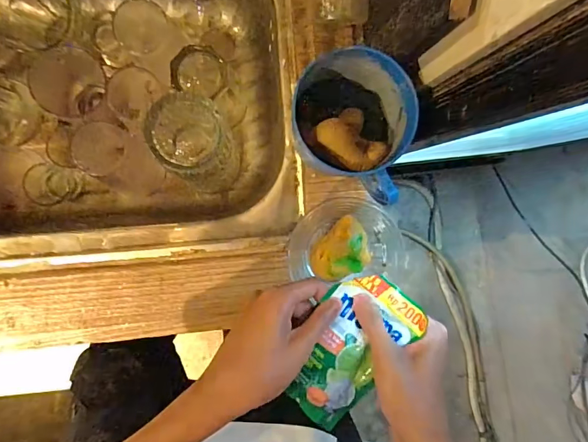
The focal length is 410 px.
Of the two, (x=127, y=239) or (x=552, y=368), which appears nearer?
(x=127, y=239)

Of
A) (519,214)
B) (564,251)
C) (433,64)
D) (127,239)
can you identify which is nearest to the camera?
(433,64)

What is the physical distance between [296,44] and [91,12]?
0.29 metres

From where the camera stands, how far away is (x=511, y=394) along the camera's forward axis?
1485mm

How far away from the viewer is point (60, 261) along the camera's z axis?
444 mm

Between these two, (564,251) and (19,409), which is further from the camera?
(19,409)

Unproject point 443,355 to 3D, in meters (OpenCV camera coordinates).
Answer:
(0.129, 0.116, 0.351)

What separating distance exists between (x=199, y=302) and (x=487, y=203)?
44.92 inches

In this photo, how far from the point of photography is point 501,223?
1.28 metres

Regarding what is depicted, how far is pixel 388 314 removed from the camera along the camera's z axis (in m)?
0.38

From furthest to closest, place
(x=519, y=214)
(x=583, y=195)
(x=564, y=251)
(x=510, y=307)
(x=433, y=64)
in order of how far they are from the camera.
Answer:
(x=510, y=307), (x=519, y=214), (x=564, y=251), (x=583, y=195), (x=433, y=64)

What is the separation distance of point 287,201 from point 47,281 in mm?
267

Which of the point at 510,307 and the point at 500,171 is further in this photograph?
the point at 510,307

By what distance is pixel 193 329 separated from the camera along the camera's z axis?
460 mm

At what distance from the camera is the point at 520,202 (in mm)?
1150

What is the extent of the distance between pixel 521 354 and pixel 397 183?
27.82 inches

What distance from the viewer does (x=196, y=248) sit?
18.12 inches

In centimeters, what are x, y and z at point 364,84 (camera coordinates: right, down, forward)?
(7.5, -14.4, 43.2)

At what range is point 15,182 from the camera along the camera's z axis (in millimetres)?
502

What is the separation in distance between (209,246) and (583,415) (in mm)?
1203

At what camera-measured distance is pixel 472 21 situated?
29.1cm

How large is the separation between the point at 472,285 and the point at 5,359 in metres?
1.77

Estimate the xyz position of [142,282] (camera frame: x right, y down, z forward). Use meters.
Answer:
(-0.163, 0.066, 0.446)
